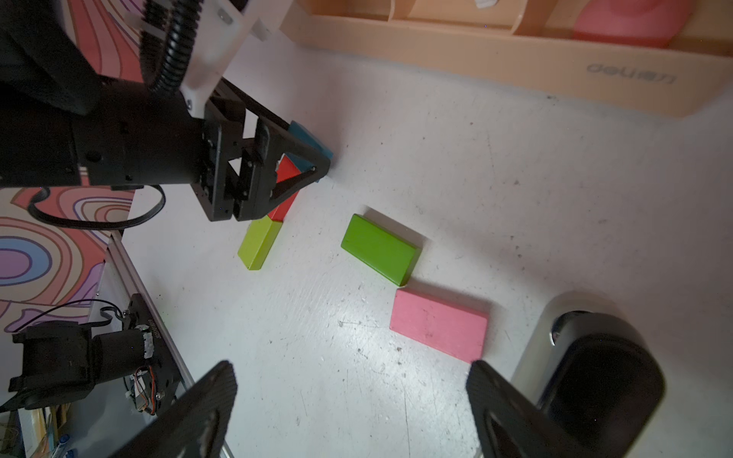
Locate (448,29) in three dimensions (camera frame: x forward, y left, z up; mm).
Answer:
(147, -53, 106)

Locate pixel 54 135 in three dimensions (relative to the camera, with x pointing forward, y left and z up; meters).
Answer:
(0.124, 0.146, 0.042)

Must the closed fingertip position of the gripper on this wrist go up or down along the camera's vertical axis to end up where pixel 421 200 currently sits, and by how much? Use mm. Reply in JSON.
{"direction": "up", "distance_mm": 71}

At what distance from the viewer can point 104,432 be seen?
1.421ft

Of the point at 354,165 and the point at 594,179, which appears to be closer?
the point at 594,179

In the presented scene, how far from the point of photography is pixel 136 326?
39.8 cm

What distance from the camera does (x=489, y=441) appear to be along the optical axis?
0.265 ft

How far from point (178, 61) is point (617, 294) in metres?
0.244

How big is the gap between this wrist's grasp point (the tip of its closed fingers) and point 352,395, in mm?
143

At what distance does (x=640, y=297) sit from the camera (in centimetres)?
13.2

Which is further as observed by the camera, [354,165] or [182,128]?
[354,165]

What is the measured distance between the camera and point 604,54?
4.43 inches

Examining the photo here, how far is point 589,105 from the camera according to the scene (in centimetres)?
15.1

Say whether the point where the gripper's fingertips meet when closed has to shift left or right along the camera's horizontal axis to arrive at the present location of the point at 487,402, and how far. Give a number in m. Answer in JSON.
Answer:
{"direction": "right", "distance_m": 0.041}

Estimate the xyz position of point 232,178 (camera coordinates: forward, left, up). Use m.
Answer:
(0.183, 0.087, 0.033)

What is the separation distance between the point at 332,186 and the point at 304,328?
12.9 cm

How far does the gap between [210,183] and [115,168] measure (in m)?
0.048

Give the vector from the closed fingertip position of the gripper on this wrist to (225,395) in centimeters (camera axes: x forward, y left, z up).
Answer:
(-0.7, 4.5, -0.3)

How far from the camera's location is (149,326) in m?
0.391

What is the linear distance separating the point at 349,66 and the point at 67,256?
64.5cm

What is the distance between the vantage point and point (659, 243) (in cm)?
13.1

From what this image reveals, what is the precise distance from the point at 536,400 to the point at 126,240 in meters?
0.666

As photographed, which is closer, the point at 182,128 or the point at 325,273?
the point at 182,128

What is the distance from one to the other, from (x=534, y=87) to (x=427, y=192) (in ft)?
0.284

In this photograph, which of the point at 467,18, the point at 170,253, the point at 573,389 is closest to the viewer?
the point at 573,389

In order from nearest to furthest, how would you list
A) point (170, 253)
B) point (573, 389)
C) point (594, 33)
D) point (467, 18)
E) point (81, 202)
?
point (573, 389) → point (594, 33) → point (467, 18) → point (170, 253) → point (81, 202)

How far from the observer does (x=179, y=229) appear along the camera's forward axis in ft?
1.309
